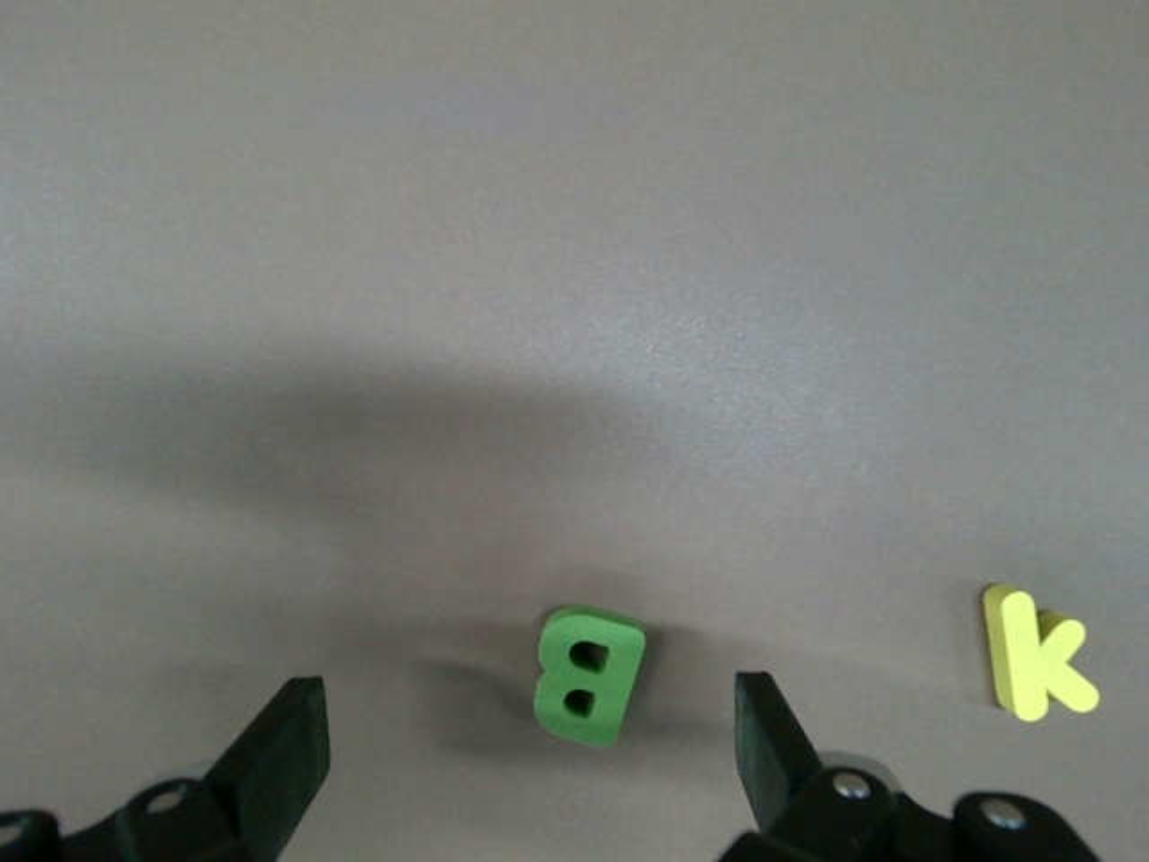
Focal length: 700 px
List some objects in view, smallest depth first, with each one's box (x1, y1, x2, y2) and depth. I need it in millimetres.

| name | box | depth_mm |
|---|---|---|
| yellow letter K | [984, 585, 1101, 722] | 171 |
| green letter B | [533, 607, 646, 747] | 173 |

